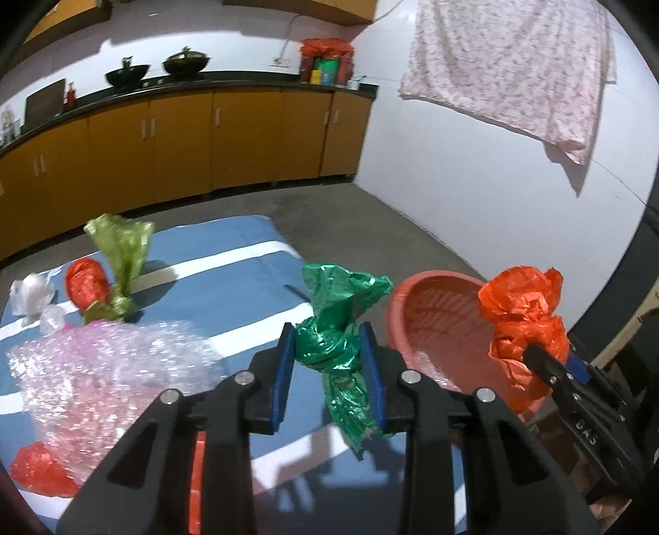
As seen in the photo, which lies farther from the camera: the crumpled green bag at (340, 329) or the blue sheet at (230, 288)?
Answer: The blue sheet is farther.
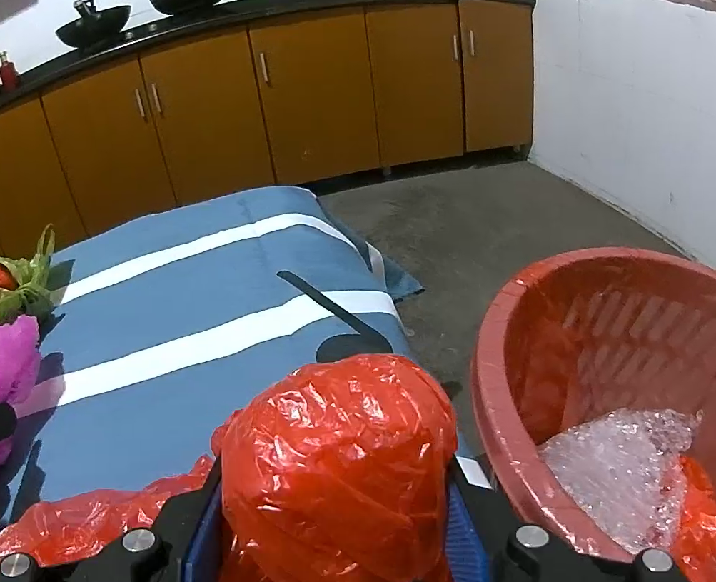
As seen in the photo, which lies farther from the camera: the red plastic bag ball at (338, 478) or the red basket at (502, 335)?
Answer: The red basket is farther.
